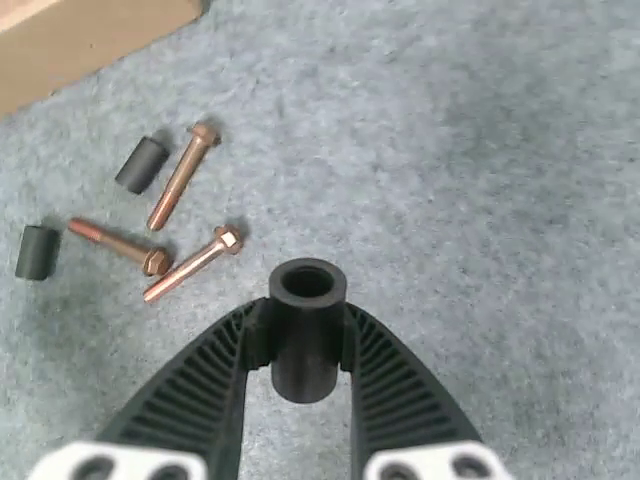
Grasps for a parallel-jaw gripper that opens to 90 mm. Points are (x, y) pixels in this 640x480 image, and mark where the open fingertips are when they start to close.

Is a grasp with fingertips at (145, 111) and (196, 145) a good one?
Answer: No

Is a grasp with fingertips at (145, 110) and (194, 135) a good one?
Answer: No

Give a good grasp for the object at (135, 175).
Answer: [[125, 151], [171, 183]]

